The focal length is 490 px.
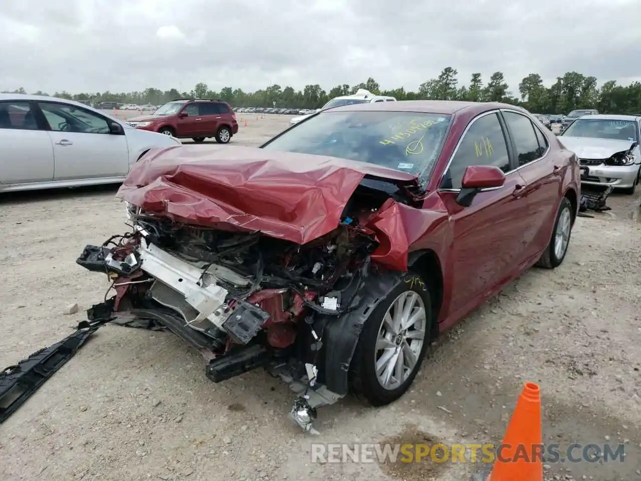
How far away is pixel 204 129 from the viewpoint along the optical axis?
18.8 metres

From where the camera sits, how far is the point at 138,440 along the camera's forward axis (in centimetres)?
259

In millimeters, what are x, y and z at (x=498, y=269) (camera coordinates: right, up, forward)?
(1383, -224, 3822)

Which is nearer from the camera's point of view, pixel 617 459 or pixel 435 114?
pixel 617 459

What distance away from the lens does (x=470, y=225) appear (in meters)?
3.29

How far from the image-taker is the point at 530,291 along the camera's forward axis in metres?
4.68

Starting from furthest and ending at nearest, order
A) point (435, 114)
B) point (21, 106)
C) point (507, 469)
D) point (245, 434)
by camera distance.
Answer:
1. point (21, 106)
2. point (435, 114)
3. point (245, 434)
4. point (507, 469)

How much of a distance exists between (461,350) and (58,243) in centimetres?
465

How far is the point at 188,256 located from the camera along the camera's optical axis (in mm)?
3045

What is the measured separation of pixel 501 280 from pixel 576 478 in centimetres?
178

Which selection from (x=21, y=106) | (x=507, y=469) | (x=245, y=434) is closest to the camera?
(x=507, y=469)

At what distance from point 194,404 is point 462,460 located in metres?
1.53

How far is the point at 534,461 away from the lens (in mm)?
2139

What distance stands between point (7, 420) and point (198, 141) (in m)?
19.0

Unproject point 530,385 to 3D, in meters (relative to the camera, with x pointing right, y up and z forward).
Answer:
(0.93, -0.65, 2.18)

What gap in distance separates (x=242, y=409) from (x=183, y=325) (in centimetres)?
61

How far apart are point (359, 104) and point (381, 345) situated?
2455 millimetres

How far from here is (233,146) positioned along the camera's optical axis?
3748mm

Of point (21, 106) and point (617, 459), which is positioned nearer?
point (617, 459)

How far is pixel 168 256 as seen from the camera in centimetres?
309

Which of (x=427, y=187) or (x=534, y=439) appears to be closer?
(x=534, y=439)

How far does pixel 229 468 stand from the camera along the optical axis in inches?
95.0

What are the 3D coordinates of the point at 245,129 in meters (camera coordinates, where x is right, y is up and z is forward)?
(-4.77, 7.05, 31.06)
